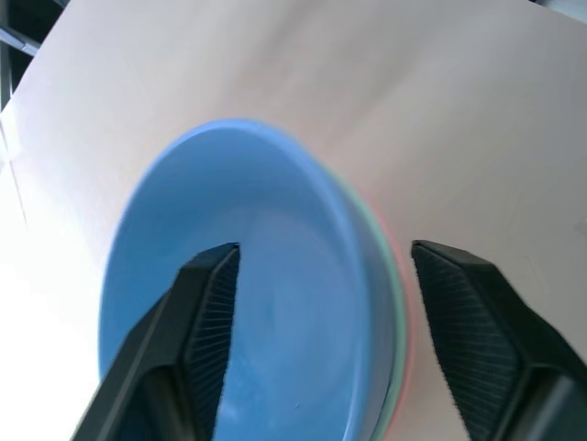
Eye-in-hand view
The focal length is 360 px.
depth of point [56, 262] (mm): 340
point [179, 283] vs point [61, 329] farther: point [61, 329]
Euclidean distance point [83, 156] to point [542, 328] (mm): 392
farther from viewpoint point [542, 328] vs point [83, 156]: point [83, 156]
point [503, 180] depth (mm): 156
viewer distance to point [192, 338] (mm): 61
